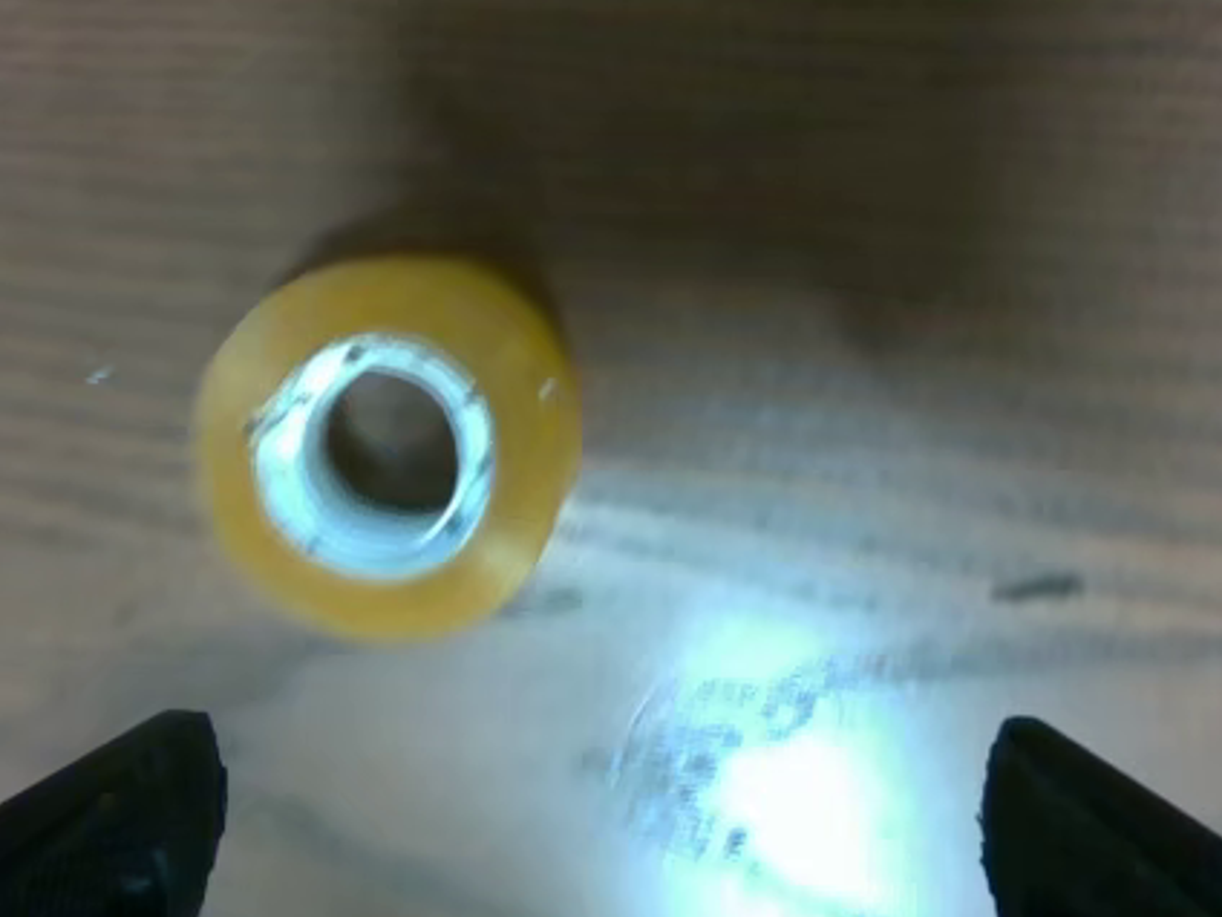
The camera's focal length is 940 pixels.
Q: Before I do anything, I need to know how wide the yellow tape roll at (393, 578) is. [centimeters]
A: 5.6
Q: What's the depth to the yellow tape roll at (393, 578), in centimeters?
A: 13.9
